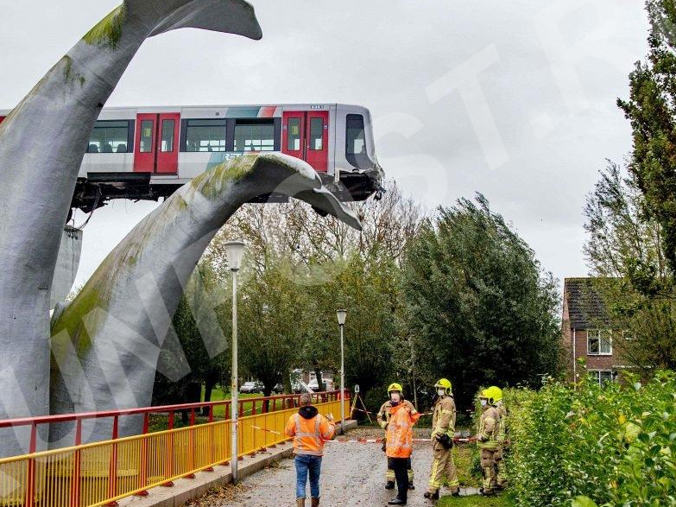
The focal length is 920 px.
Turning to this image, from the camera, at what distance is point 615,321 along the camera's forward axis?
3504cm

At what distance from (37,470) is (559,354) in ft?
79.6

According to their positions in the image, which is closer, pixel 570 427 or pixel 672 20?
pixel 570 427

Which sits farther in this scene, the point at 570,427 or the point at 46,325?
the point at 46,325

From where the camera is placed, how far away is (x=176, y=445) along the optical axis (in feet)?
44.3

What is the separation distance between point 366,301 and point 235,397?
21.0 metres

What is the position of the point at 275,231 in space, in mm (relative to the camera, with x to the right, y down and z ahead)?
(-2939, -1021, 43172)

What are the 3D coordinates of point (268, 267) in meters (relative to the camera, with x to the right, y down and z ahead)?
(-2.66, 0.53, 35.19)

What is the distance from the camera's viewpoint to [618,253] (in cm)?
3657

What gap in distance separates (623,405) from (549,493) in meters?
1.15

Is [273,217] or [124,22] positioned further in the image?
[273,217]

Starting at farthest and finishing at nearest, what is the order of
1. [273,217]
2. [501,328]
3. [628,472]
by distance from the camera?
[273,217], [501,328], [628,472]

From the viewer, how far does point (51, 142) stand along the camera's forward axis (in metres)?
13.4

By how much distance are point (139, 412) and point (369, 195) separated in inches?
695

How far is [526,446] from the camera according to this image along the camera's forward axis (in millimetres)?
9460

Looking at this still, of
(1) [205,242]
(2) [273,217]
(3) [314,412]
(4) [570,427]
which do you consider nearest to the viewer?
(4) [570,427]

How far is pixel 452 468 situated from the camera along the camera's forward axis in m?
14.1

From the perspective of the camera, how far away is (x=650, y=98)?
57.3 feet

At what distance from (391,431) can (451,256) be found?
1885 centimetres

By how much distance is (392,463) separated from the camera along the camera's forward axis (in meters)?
13.4

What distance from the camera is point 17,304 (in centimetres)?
1318

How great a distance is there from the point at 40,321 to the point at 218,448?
13.1 ft

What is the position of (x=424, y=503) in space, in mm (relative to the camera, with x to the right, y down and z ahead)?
(1236, 3594, 13330)
